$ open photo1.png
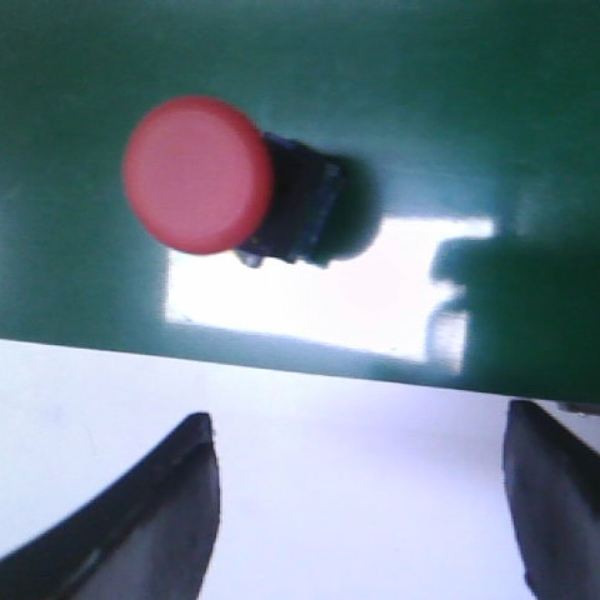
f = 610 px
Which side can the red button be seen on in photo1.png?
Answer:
left
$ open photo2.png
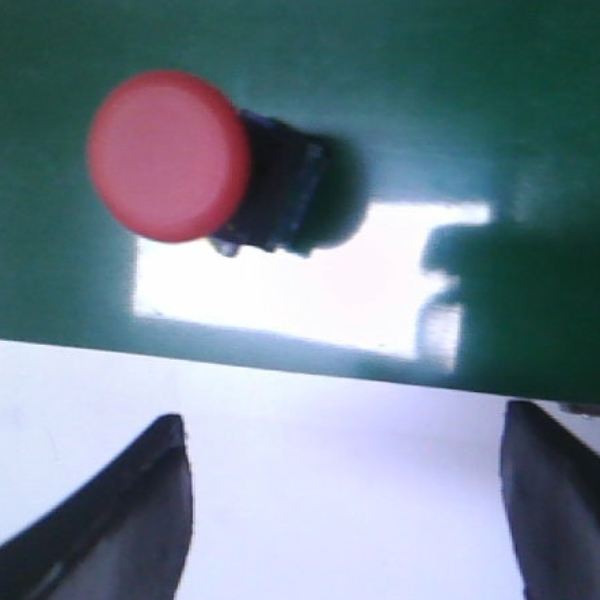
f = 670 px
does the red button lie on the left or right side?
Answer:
left
